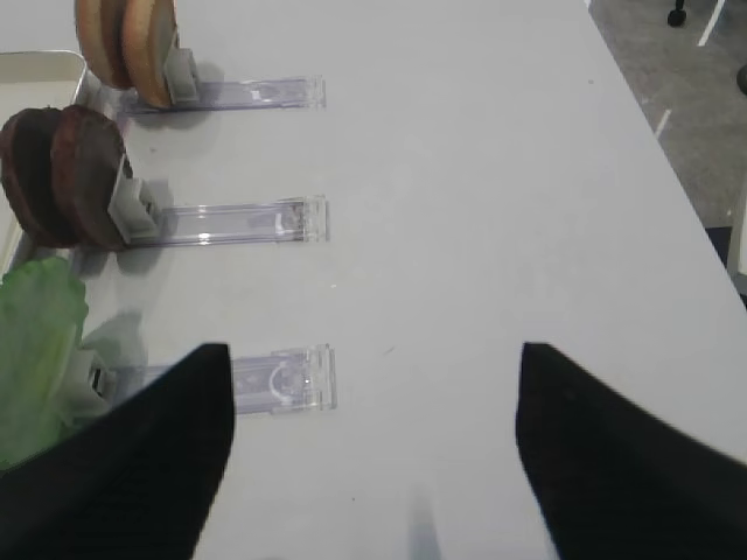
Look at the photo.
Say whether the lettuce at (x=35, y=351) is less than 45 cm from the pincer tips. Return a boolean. True
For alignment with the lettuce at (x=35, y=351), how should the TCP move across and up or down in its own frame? 16.5 cm left / 7.5 cm down
